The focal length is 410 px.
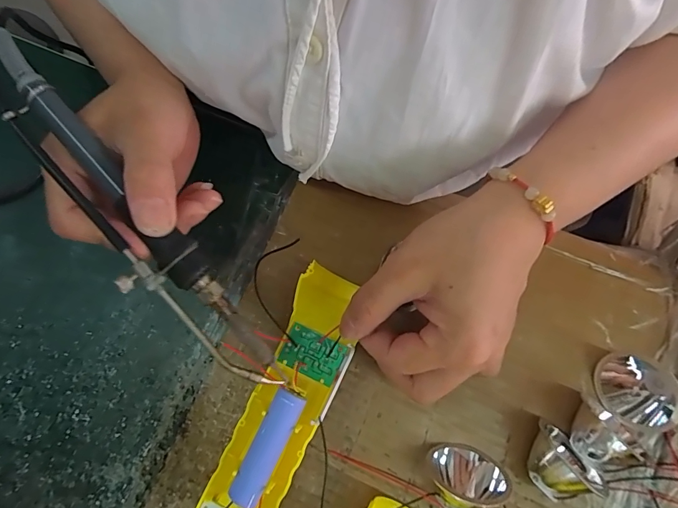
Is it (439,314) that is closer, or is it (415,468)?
(439,314)

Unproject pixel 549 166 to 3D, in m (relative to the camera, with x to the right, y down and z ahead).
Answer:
(0.097, -0.041, 0.203)

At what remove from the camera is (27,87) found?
0.550 ft

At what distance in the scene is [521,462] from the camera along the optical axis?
0.257 meters

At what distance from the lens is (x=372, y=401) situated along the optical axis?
10.20 inches

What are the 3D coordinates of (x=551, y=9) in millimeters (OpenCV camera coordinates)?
(76, -90, 158)

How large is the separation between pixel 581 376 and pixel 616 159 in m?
0.139

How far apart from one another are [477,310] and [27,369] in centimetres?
27.2

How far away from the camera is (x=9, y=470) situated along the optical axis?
227 millimetres

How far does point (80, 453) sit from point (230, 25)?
258mm

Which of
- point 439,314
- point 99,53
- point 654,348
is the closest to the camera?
point 439,314

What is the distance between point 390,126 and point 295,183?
102 mm

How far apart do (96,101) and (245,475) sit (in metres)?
0.211

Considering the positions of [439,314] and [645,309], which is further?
[645,309]

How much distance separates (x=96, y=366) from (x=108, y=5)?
0.211 meters

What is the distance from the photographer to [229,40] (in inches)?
7.31

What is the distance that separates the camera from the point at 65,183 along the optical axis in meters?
0.173

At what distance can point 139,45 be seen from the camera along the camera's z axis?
210 mm

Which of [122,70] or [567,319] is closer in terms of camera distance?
[122,70]

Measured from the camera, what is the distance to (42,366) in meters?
0.245

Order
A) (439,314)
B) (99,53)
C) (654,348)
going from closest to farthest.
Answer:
(439,314)
(99,53)
(654,348)

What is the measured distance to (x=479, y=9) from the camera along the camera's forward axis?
0.544ft

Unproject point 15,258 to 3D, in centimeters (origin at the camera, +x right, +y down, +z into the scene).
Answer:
(-22.4, 0.3, 26.0)
